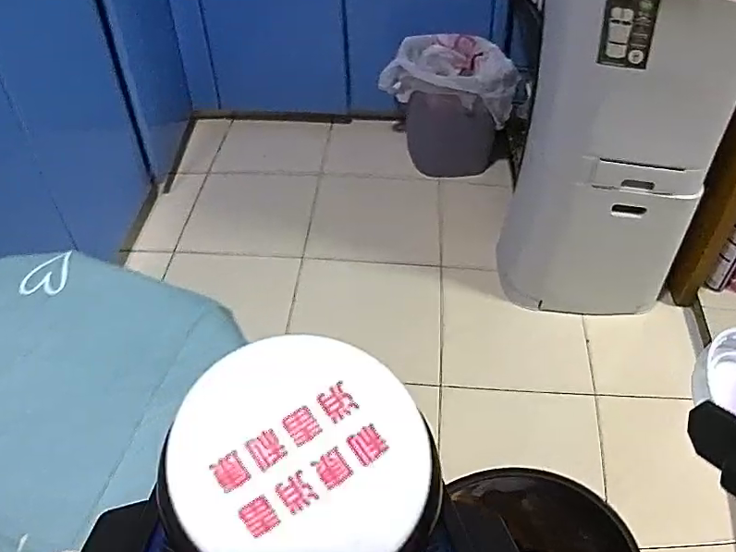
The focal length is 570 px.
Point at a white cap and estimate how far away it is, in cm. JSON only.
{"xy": [299, 459], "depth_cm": 8.5}
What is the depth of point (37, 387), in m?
0.343
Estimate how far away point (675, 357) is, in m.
0.991
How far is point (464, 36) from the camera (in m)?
1.267
